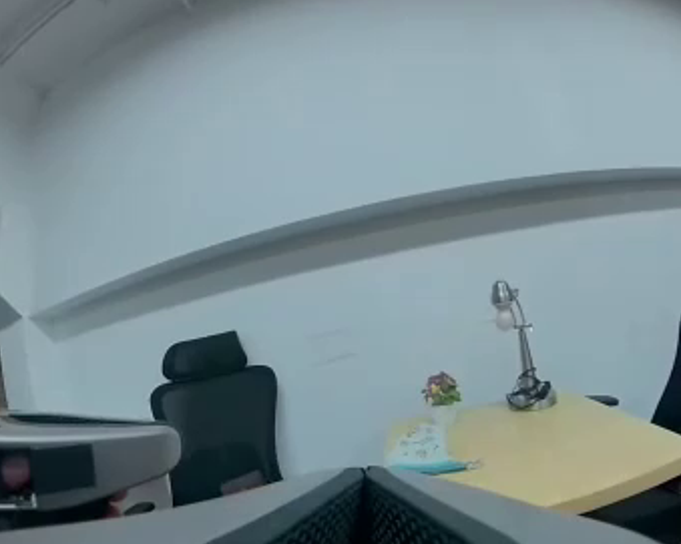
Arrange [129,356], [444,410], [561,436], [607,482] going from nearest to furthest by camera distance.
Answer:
[607,482] < [561,436] < [444,410] < [129,356]

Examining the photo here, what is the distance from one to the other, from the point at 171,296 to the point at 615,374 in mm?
2019

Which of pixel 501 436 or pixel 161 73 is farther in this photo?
pixel 161 73

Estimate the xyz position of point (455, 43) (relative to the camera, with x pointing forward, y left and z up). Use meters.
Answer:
(1.171, -0.486, 1.047)

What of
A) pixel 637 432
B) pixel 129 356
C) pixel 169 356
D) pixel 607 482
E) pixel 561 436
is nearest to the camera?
pixel 607 482

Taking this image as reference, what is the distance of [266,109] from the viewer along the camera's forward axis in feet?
4.020

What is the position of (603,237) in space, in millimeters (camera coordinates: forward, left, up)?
(1062, -1137, 189)

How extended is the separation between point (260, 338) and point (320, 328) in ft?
0.855

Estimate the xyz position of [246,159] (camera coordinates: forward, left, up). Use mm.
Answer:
(1192, 379, 456)

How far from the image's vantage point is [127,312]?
1353 mm

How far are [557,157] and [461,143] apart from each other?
1.295 feet

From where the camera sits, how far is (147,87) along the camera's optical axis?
138.5cm

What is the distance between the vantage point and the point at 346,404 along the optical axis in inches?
44.05

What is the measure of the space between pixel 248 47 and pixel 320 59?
1.297 ft

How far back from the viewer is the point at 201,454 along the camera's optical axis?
96.7 cm

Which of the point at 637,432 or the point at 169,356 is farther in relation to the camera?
the point at 169,356

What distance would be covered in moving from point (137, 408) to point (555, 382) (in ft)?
6.309

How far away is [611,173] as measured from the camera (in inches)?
39.31

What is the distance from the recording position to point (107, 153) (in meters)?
1.351

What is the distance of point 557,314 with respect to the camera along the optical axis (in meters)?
1.043

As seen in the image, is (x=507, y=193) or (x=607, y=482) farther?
(x=507, y=193)

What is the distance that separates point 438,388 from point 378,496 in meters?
0.784

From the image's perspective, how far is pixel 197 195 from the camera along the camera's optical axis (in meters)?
1.200
